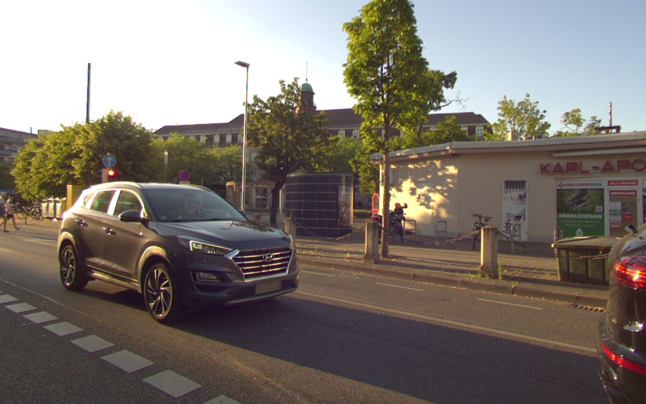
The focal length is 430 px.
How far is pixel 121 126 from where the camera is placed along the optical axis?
90.8ft

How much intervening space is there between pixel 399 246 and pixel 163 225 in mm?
10755

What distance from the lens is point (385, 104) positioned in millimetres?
10845

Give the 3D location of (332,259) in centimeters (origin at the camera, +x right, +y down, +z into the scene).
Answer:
(23, 148, 1153)

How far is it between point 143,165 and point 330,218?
16.4 metres

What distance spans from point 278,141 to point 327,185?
164 inches

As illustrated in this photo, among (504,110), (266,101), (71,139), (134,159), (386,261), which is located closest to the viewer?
(386,261)

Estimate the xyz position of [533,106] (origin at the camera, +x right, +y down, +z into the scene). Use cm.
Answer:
(1596, -704, 3311)

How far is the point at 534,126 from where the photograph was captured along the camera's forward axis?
34.7 m

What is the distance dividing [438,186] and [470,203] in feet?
5.50

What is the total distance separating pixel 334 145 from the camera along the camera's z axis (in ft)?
79.4

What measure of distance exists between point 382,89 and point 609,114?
36523 mm

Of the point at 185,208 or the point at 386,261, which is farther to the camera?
the point at 386,261

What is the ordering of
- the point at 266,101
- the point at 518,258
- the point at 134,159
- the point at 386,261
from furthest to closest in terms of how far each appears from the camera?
the point at 134,159 → the point at 266,101 → the point at 518,258 → the point at 386,261

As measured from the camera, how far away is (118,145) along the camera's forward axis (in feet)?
88.8

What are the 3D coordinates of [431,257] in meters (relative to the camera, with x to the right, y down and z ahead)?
(2.96, 1.47, 12.04)

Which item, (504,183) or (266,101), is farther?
(266,101)

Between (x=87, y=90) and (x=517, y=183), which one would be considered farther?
(x=87, y=90)

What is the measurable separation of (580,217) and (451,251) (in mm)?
6678

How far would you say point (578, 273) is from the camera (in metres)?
8.55

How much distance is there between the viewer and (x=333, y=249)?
13837 millimetres

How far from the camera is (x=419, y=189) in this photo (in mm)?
20544

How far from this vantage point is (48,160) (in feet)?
111
